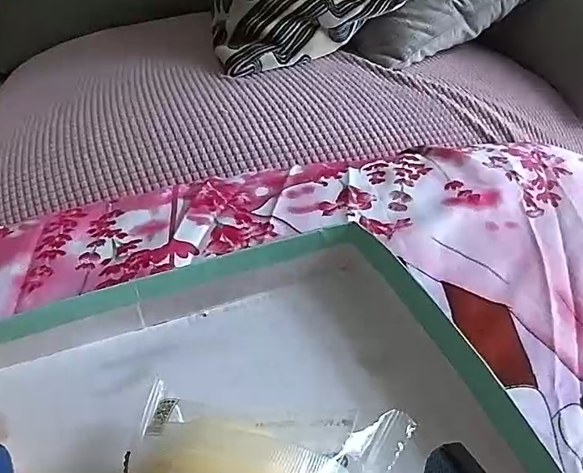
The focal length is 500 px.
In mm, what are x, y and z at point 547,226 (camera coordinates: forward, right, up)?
(315, 179, 12)

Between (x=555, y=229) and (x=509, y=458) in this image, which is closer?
(x=509, y=458)

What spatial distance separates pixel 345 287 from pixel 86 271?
15.2 cm

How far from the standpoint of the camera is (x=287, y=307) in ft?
0.834

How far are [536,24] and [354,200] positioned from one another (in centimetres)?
41.2

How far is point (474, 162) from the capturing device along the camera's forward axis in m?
0.370

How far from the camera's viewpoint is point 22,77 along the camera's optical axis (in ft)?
2.099

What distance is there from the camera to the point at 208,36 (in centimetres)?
59.2

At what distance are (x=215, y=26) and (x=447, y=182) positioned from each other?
0.328m

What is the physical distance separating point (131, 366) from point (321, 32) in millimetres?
397

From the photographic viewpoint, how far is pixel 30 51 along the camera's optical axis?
30.09 inches

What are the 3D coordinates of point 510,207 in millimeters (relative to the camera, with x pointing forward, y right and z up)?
(331, 157, 24)

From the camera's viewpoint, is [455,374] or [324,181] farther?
[324,181]

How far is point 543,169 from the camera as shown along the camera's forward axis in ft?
1.232

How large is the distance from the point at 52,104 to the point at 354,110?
318mm

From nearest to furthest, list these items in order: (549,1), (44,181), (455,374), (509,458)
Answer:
(509,458) → (455,374) → (44,181) → (549,1)

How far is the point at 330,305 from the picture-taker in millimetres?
254

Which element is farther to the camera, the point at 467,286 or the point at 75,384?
the point at 467,286

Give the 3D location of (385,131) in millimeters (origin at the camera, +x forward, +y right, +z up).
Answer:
(422, 83, 92)

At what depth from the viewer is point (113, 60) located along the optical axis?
574 millimetres

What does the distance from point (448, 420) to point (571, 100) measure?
478 millimetres

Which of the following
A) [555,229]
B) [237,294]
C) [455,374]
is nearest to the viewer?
[455,374]

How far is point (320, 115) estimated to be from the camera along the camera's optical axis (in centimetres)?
42.9
